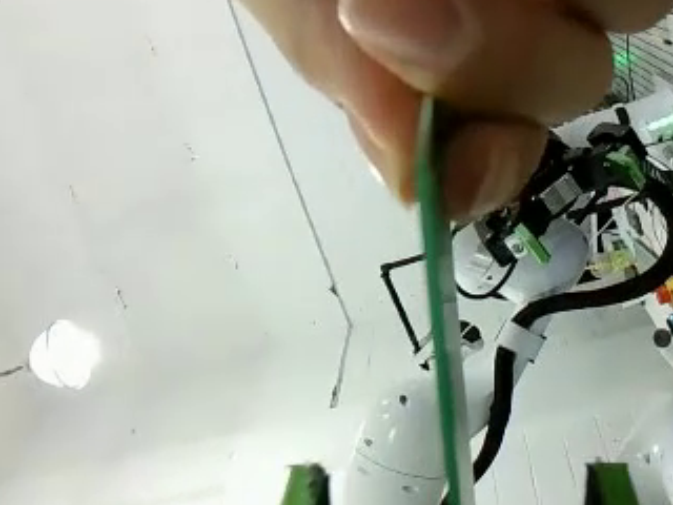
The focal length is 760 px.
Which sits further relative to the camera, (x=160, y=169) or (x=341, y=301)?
(x=341, y=301)

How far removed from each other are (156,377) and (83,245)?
1233 mm

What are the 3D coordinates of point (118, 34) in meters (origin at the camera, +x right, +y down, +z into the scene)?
(-1.470, -1.442, 4.781)

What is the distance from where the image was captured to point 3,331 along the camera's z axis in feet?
18.968

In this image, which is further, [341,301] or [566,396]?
[341,301]

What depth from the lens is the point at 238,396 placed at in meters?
5.346

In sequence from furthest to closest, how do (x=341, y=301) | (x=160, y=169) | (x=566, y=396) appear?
(x=341, y=301) > (x=160, y=169) > (x=566, y=396)

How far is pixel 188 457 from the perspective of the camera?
479.4 cm

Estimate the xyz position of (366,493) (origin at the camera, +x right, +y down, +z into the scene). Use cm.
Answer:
(2.9, 25.8, 78.4)

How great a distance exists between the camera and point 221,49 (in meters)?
4.811

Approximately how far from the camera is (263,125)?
5028mm

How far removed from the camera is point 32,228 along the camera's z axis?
540.0cm

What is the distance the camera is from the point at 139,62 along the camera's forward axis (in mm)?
4854

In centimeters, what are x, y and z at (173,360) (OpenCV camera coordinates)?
(-129.8, 84.1, 585.8)

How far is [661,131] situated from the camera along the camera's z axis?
1673 mm

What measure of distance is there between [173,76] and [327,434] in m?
2.525

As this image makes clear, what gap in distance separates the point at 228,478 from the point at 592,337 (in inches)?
96.89

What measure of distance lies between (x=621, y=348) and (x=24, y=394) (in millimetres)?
4709

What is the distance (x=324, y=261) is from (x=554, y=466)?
240.0cm

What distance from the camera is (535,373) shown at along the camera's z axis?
4.490 metres

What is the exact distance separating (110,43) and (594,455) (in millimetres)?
3925

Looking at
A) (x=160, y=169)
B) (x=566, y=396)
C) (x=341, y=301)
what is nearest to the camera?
(x=566, y=396)
